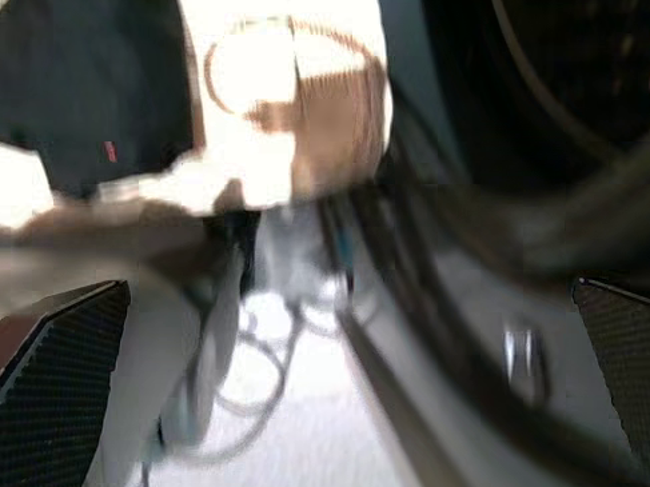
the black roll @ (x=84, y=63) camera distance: 237 mm.
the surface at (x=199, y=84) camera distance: 280 mm.
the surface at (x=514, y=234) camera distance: 178 mm.
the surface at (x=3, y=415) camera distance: 66 mm.
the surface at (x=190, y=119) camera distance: 276 mm.
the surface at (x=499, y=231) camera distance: 187 mm.
